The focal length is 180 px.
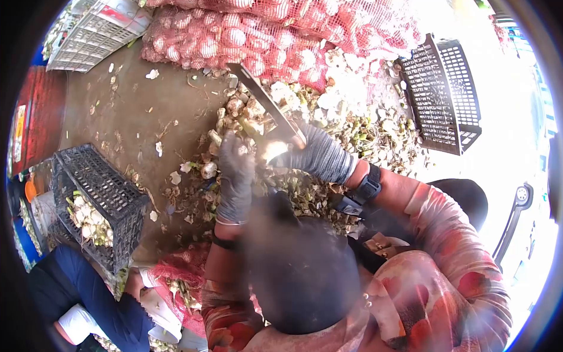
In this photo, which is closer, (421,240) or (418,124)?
(421,240)

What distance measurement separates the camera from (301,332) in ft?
0.453

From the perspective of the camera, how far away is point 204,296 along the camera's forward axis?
0.277 meters

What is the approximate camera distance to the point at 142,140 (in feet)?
1.608

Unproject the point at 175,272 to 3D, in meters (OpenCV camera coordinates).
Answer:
(-0.362, 0.324, 0.481)

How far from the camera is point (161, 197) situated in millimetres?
542

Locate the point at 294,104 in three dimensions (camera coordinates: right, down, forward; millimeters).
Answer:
(33, -190, 457)

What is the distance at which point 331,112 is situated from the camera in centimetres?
48.9

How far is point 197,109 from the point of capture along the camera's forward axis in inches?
19.30

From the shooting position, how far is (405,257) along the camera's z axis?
0.184 metres

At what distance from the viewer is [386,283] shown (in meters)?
0.162

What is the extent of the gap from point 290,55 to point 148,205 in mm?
678

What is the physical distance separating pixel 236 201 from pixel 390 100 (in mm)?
634

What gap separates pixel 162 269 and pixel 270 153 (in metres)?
0.565

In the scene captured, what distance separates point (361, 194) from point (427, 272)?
0.544ft

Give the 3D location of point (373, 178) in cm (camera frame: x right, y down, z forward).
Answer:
(14.5, 0.4, 26.1)

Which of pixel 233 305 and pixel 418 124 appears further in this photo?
pixel 418 124

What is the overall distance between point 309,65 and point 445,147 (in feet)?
1.827

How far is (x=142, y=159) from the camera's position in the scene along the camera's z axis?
50.4 cm

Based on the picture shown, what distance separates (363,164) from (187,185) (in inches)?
20.09

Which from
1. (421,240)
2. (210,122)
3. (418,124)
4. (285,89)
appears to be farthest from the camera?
(418,124)

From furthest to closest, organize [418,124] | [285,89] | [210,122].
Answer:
1. [418,124]
2. [210,122]
3. [285,89]

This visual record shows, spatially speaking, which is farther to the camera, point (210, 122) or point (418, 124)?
point (418, 124)
